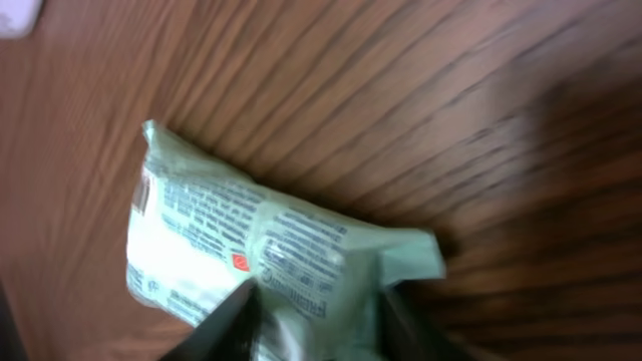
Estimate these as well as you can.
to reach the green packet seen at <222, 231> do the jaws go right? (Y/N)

N

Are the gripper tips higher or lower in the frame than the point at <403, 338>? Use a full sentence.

The gripper tips are higher in the frame.

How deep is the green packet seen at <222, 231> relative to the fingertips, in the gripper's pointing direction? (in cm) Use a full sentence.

For the fingertips to be even with the green packet seen at <222, 231>, the arm must advance 1.6 centimeters.

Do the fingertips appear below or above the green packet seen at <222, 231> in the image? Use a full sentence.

In the image, the fingertips are below the green packet seen at <222, 231>.

